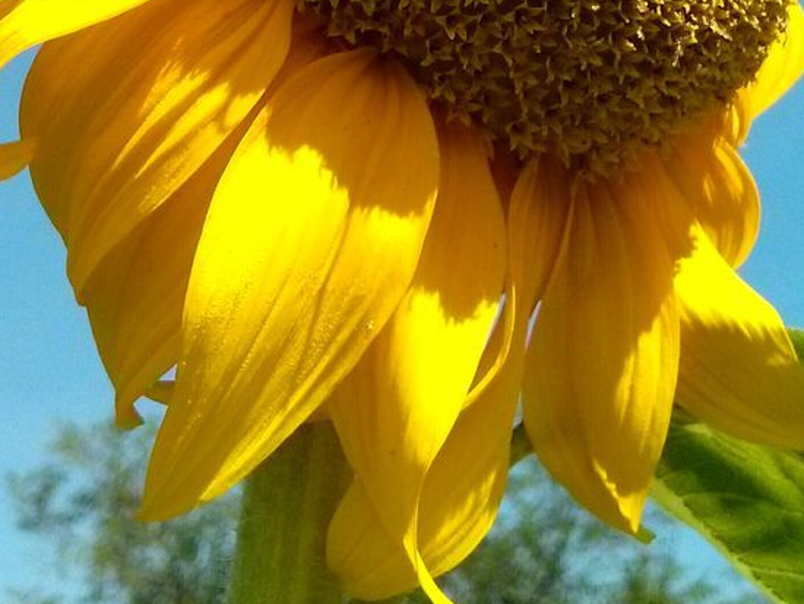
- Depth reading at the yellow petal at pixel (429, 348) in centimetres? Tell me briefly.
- Close to 47.2 centimetres.
